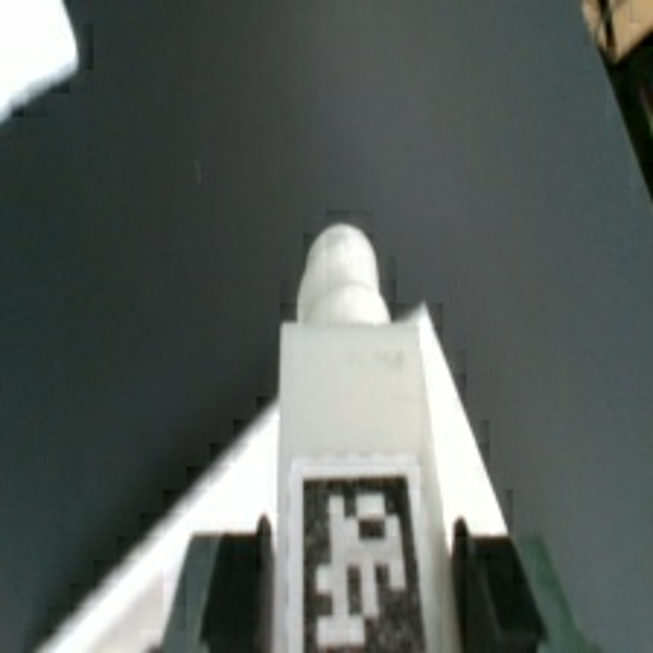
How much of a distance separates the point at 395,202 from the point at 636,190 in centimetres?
14.6

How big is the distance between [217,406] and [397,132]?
0.116 metres

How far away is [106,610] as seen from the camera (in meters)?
0.180

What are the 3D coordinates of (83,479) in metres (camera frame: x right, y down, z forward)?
(-0.100, 0.036, 0.186)

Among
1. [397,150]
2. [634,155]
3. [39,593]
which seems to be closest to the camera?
[39,593]

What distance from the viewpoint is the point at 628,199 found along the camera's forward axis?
260 mm

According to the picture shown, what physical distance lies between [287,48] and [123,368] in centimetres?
11.1

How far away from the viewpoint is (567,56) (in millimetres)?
259

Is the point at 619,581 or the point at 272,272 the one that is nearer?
the point at 272,272

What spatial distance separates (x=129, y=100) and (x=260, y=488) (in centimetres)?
11.2

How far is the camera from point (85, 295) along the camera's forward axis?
192mm

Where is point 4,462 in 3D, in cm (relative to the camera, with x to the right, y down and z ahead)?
(-12.9, 3.1, 18.2)

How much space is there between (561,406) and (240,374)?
16.3 centimetres

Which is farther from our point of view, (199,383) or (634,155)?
(634,155)

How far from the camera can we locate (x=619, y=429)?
246 millimetres

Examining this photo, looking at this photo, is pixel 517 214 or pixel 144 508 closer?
pixel 144 508

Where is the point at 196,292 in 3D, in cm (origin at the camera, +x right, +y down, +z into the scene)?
(-5.9, -0.7, 20.2)

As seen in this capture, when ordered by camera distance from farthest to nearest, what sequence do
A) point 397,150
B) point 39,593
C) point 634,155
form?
1. point 634,155
2. point 397,150
3. point 39,593

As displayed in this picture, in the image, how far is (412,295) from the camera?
0.739 ft

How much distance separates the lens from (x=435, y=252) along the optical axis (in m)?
0.230

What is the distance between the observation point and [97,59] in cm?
20.2

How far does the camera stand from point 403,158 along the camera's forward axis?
231 millimetres

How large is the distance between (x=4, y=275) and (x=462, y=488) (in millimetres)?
192
